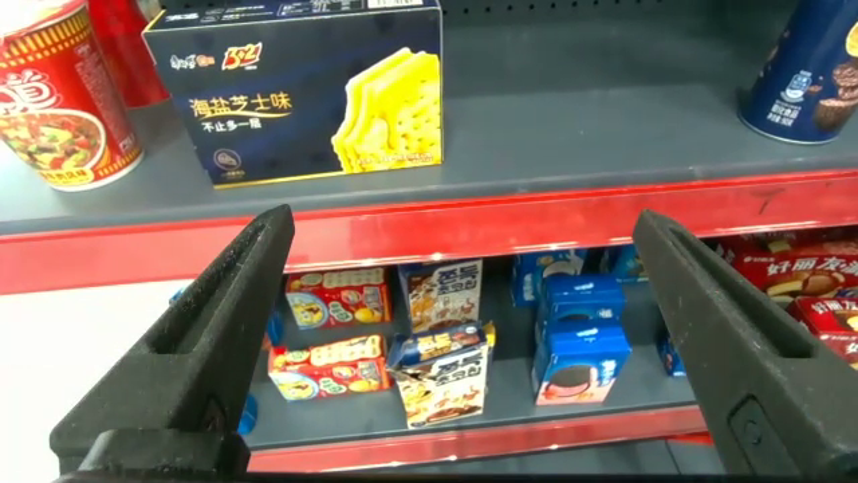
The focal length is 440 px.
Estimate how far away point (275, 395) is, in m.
0.62
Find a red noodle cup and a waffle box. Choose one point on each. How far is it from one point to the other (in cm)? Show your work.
Red noodle cup: pixel (67, 132), depth ~ 27.5 cm
Waffle box: pixel (302, 79), depth ~ 25.2 cm
Offset in the image plane ~ 15.9 cm
Depth offset = 27.5 - 25.2 = 2.3 cm
Total distance = sqrt(offset in the image plane**2 + depth offset**2) = sqrt(15.9**2 + 2.3**2) = 16.1 cm
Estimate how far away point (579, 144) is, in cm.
32.0
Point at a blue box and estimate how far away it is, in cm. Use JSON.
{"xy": [582, 354], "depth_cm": 51.7}
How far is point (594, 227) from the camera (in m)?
0.31
